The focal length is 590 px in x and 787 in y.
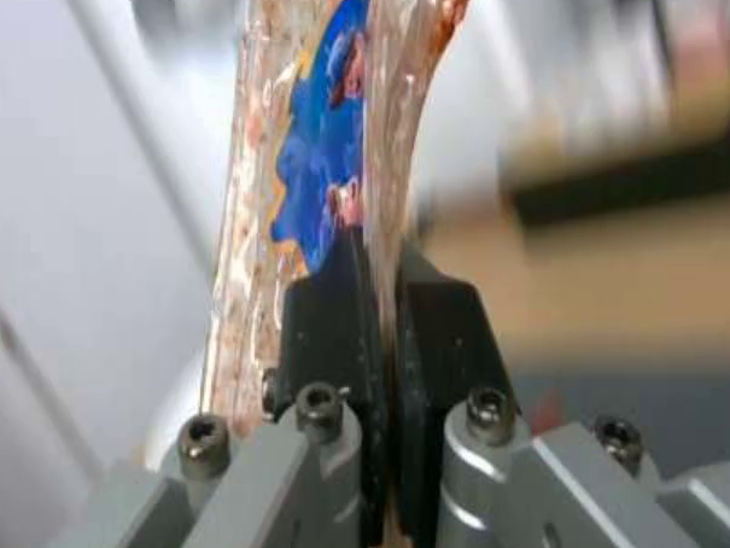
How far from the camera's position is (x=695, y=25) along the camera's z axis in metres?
1.040

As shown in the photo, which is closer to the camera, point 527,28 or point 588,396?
point 588,396

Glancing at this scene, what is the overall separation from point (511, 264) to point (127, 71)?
0.898 meters

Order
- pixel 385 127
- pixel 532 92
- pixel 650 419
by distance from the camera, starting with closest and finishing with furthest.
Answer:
pixel 385 127
pixel 650 419
pixel 532 92

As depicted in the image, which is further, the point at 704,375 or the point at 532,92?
the point at 532,92

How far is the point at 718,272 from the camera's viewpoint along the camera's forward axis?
53.6cm

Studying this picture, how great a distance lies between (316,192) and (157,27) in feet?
1.665

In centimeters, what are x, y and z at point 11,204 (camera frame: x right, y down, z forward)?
(-70.7, -10.3, 112.0)

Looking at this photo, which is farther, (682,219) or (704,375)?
(682,219)

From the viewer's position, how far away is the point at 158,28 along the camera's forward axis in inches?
22.68

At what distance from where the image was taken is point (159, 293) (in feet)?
4.273

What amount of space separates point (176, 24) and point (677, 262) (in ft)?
1.693

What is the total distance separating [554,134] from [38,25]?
3.445 ft

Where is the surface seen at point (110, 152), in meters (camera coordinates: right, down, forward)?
(-0.556, -0.198, 1.238)

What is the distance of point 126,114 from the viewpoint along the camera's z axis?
4.134 feet

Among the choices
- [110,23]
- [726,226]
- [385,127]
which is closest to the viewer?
[385,127]

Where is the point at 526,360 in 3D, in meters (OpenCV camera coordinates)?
(0.154, 0.062, 0.581)

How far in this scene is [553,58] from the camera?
2.512 ft

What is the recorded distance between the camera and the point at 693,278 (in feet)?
1.795

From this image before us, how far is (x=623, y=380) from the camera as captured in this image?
0.505 metres

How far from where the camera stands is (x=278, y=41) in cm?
15.6

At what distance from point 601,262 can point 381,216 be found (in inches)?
21.92

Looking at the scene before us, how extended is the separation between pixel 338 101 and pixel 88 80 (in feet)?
4.102
